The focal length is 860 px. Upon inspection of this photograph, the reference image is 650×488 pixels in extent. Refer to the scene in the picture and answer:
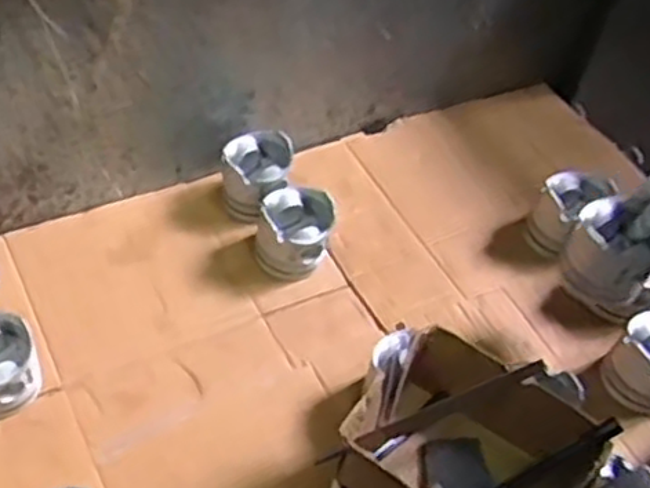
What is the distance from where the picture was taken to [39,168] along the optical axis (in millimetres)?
1021

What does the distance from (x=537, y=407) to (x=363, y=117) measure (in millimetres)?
558

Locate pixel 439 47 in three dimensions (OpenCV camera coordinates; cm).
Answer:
(15.4, -27.1, 122.7)

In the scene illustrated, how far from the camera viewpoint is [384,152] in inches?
49.35

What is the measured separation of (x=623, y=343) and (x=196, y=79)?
583mm

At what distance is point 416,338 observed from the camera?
2.748ft

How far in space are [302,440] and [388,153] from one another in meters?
0.480

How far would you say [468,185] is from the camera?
124.1cm

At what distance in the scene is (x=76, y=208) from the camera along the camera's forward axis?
109.7cm

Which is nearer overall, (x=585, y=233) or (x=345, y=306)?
(x=585, y=233)

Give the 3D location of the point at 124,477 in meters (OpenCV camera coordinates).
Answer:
(-0.211, 0.247, 0.877)

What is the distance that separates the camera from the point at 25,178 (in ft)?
3.352

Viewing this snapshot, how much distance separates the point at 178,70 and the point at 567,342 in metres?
0.570

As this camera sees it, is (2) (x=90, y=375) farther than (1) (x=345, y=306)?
No

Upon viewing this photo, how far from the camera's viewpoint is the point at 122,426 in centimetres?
91.3

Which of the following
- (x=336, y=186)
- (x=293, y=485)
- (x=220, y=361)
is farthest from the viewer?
(x=336, y=186)

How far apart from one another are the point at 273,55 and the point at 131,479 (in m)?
0.535

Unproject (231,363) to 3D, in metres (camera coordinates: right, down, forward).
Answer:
(-0.110, 0.139, 0.989)

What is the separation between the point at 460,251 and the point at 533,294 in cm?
10.5

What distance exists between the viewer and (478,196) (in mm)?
1229

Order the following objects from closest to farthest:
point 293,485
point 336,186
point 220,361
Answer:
point 293,485 < point 220,361 < point 336,186

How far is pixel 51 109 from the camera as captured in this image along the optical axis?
0.960 metres

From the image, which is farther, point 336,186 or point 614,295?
point 336,186
